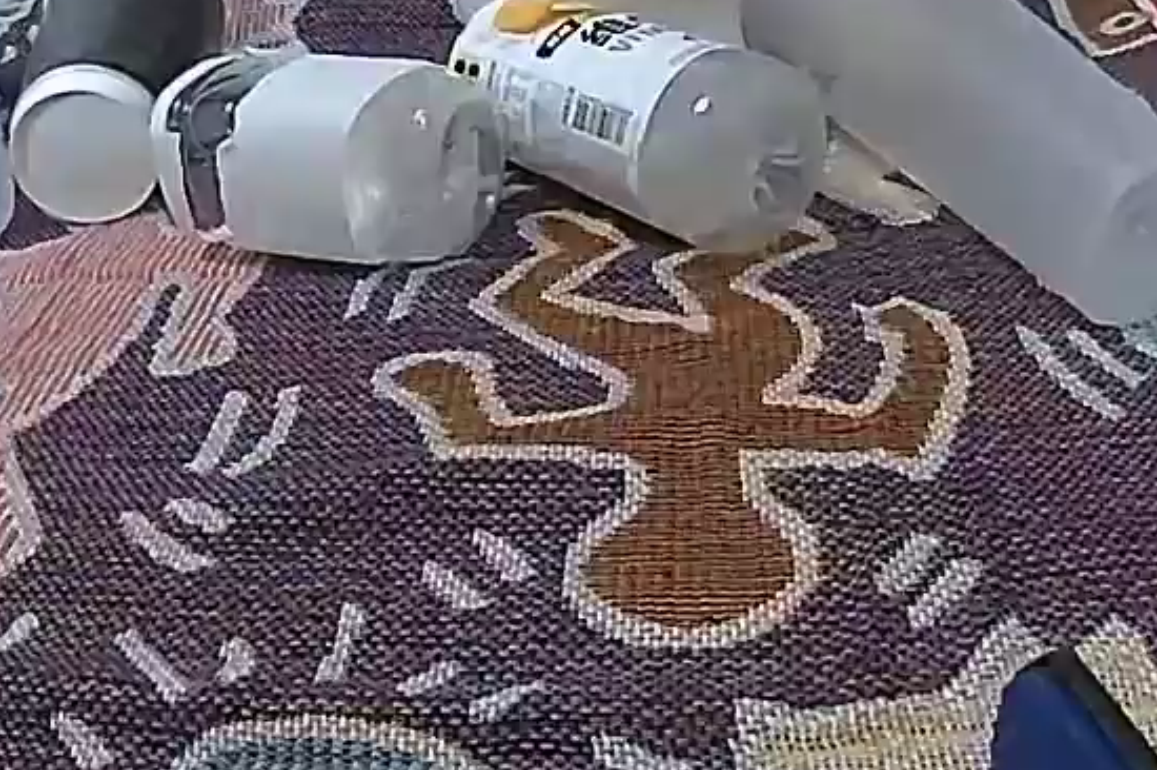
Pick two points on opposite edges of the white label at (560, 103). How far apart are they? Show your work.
True size ≈ 5.7 cm
Endpoints: (533, 164), (604, 7)
Apparent size = sqrt((604 - 533)^2 + (164 - 7)^2) = 172 px
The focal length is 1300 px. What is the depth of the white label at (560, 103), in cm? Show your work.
Distance from the camera = focal length * true size / apparent size = 1300 * 5.7 / 172 = 43.1 cm
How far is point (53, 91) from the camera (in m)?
0.460
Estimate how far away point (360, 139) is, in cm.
39.6
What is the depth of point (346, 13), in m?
0.610
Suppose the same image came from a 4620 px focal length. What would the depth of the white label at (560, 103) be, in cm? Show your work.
Distance from the camera = focal length * true size / apparent size = 4620 * 5.7 / 172 = 153.1 cm
